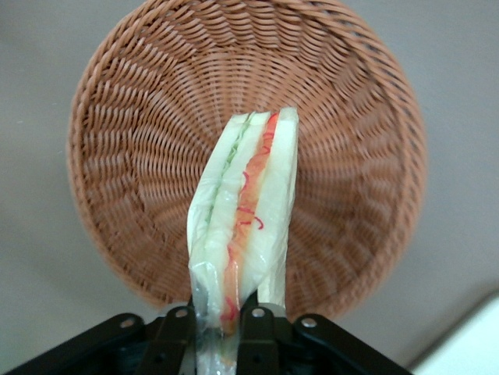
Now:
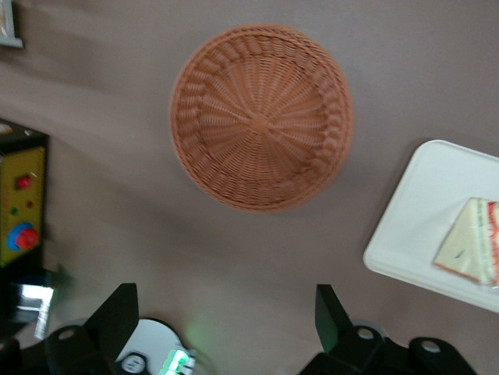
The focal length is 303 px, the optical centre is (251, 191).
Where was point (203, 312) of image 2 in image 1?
out of view
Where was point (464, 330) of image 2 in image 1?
out of view
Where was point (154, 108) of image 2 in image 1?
[67, 88]
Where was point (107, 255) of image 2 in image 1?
out of view
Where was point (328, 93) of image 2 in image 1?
[379, 160]
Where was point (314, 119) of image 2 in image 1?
[336, 194]
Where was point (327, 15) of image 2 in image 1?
[418, 18]
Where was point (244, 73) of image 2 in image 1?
[236, 75]
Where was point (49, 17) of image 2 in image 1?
out of view
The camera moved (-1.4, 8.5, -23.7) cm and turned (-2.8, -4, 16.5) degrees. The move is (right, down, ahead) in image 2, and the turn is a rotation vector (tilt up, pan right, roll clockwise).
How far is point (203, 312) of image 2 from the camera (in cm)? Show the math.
Match in image 1: out of view, so can't triangulate
Depth by eye ~ 69.0 cm
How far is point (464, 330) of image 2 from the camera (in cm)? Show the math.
Match in image 1: out of view, so can't triangulate
Depth by eye ~ 60.6 cm
